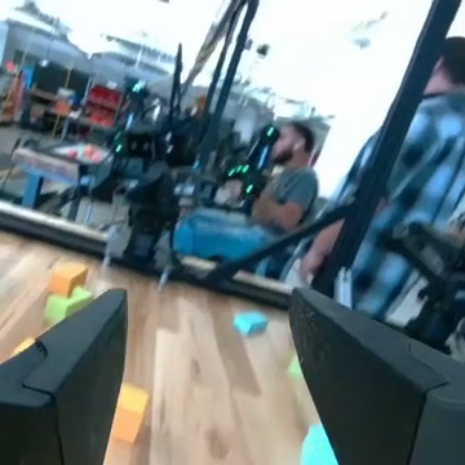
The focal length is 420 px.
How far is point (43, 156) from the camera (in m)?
1.741
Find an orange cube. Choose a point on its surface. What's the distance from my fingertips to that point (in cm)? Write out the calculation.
Where the fingertips would meet: at (216, 309), depth: about 11.0 cm
Orange cube: at (69, 275), depth: about 57.5 cm
Ahead = object depth - fingertip depth = 57.5 - 11.0 = 46.5 cm
Right of the fingertips: about -15.9 cm
Down from the fingertips: about 3.5 cm
Straight-line distance = sqrt(ahead^2 + right^2 + down^2) = sqrt(46.5^2 + (-15.9)^2 + 3.5^2) = 49.3 cm
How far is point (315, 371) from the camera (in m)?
0.091
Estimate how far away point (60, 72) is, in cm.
401.3
